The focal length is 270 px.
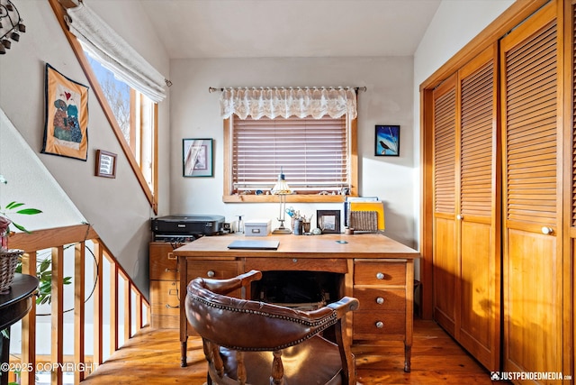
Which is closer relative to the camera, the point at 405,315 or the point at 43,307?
the point at 405,315

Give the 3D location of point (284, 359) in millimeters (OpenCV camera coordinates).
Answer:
(-14, 724, 1195)

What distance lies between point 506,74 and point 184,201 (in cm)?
267

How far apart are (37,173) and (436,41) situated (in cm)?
290

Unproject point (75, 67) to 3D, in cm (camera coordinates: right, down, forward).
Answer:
(-120, -71, 155)

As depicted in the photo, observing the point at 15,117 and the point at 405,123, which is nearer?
the point at 15,117

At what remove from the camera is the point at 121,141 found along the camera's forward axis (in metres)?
1.97

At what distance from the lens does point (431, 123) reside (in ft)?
8.04

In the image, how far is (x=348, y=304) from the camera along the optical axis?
114 cm

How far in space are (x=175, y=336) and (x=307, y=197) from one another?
161 centimetres

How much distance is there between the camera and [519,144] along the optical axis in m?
1.52

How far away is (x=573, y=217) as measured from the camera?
4.02 ft

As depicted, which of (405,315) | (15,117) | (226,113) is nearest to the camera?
(15,117)

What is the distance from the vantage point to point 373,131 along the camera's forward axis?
2.68m

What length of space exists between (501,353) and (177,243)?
7.71 feet

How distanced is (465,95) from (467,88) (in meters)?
0.04

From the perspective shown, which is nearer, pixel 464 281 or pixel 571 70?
pixel 571 70

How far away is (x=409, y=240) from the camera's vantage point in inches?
104

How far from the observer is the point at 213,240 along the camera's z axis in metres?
2.14

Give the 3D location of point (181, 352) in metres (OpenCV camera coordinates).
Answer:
(-0.72, 1.08, 1.87)

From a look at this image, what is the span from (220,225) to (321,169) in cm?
112

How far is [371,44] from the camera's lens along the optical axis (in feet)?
8.41

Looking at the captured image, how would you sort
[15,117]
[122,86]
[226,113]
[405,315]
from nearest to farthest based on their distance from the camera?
[15,117]
[405,315]
[122,86]
[226,113]
